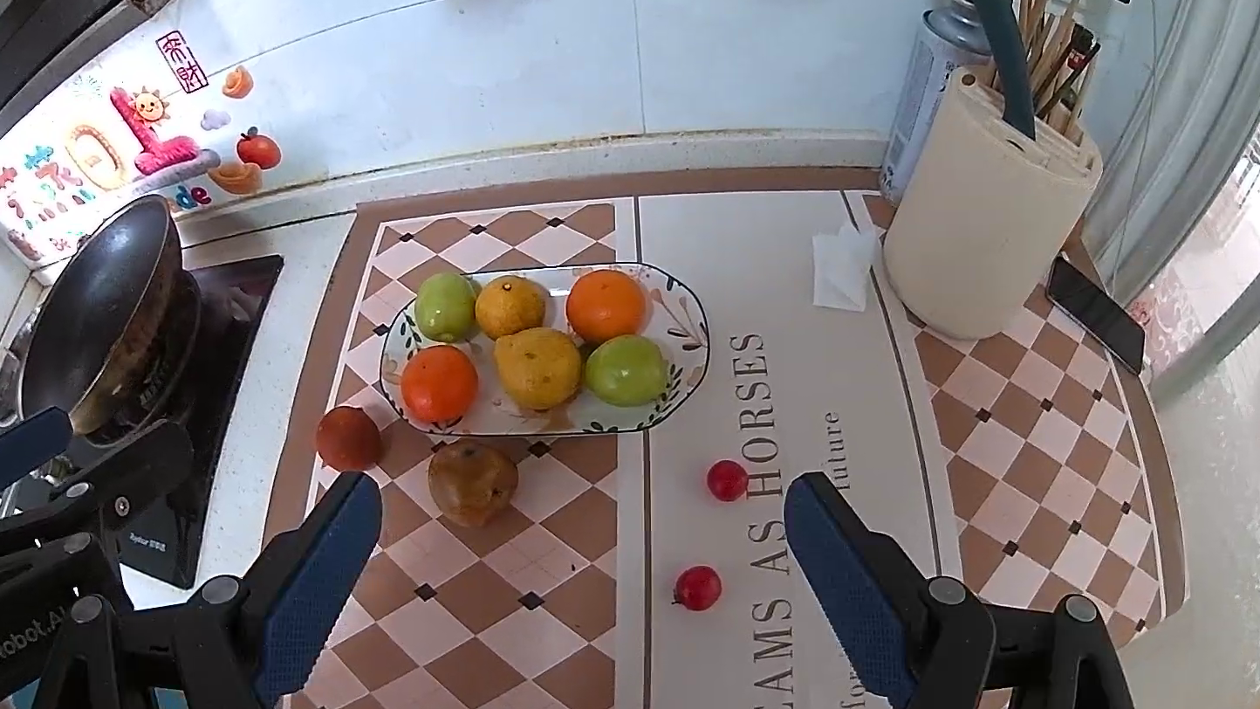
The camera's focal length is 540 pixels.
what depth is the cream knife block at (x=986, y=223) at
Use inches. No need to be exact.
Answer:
12 inches.
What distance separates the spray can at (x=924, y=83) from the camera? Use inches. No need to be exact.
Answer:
15 inches.
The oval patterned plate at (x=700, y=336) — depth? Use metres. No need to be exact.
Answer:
0.42 metres.
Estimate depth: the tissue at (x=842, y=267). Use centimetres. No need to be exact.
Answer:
45 centimetres.
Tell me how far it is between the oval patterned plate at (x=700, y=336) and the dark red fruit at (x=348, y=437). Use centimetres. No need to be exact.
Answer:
29 centimetres.
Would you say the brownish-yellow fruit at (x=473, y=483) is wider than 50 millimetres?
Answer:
Yep.
